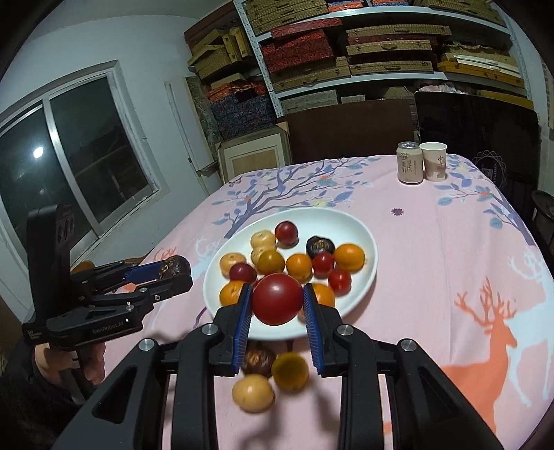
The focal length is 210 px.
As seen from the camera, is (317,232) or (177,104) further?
(177,104)

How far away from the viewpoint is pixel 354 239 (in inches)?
12.29

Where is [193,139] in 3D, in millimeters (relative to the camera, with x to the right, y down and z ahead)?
(-682, -771, 1488)

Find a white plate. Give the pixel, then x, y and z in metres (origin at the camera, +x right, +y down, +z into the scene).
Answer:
(360, 228), at (0.123, -0.010, 0.305)

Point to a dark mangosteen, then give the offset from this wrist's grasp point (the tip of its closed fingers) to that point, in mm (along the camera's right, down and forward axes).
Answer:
(258, 360), offset (-23, 96, 69)

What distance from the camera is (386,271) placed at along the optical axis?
0.264 meters

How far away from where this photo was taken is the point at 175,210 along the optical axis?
1447mm

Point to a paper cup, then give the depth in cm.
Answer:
(435, 161), 36.7 cm

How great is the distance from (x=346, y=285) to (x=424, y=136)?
1.183m

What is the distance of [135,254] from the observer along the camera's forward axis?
118.4 centimetres

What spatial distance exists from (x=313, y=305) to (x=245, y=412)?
0.175 metres

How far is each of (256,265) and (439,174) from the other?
458 mm

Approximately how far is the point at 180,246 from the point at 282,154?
112.3 cm

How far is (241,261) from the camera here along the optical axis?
0.328 m

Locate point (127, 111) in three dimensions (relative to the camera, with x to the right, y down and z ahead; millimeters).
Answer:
(-1047, -859, 1008)

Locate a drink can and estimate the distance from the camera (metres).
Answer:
(409, 163), 0.392 metres

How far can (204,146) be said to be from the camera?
158.9 centimetres

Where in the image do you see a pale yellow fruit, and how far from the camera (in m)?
[253, 393], 0.156 m

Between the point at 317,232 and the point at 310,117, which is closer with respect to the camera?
the point at 317,232

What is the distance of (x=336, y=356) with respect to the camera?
0.063 metres

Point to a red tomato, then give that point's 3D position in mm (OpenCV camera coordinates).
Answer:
(277, 298), at (-1, 32, 107)

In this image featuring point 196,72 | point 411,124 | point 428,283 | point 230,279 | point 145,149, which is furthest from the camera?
point 196,72

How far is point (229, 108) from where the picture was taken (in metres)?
1.497
